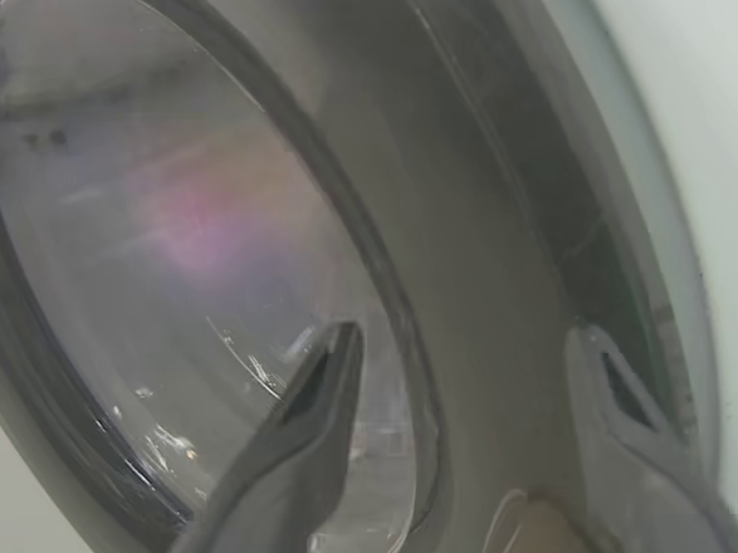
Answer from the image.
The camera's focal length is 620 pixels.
From the viewpoint of this photo, the point at (718,128) is 12 centimetres away.
From the lens, the point at (717,249) is about 13 centimetres away.
In this image, the depth of the point at (705,81) is roughly 11 centimetres.
